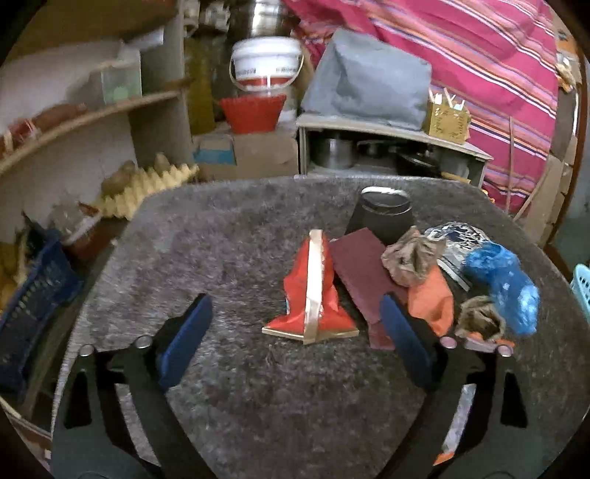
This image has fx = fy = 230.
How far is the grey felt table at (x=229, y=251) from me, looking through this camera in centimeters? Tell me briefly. Looks like 26.0 centimetres.
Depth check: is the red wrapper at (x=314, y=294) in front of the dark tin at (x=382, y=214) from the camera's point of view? yep
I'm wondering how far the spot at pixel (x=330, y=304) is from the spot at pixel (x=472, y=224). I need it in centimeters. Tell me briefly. Best guess: 31.2 centimetres.
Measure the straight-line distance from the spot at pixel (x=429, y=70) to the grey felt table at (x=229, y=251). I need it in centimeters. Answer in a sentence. It comes to 89.5 centimetres.
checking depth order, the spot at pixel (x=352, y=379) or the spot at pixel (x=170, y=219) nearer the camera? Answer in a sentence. The spot at pixel (x=352, y=379) is closest.
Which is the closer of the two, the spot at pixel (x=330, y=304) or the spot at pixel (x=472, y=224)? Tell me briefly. Should be the spot at pixel (x=330, y=304).
